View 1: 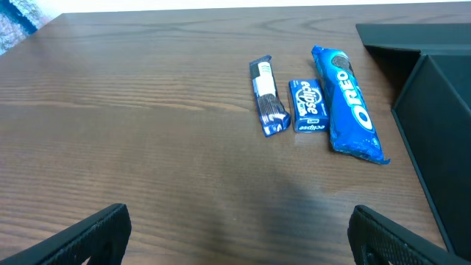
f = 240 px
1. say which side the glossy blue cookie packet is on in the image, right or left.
right
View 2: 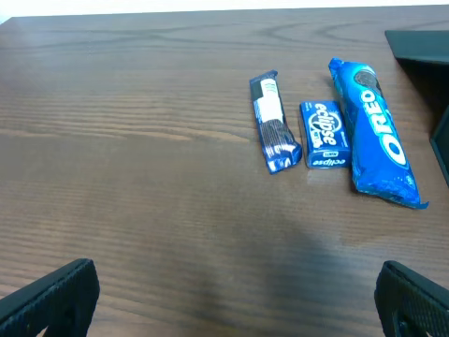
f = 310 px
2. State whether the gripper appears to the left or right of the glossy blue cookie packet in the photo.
left
